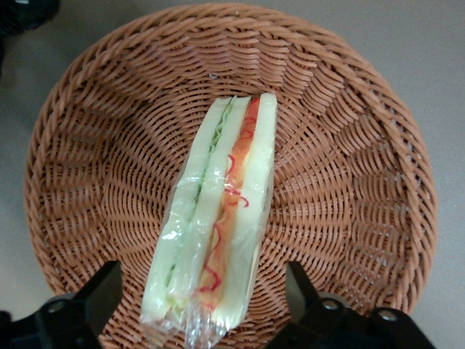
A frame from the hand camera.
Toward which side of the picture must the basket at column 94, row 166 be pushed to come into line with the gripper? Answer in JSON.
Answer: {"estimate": "right"}
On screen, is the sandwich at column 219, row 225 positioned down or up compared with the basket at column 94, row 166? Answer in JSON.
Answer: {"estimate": "down"}
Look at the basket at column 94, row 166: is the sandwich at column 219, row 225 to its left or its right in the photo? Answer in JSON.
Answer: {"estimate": "right"}
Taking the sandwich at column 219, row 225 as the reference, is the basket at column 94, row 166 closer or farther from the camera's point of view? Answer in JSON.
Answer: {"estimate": "farther"}
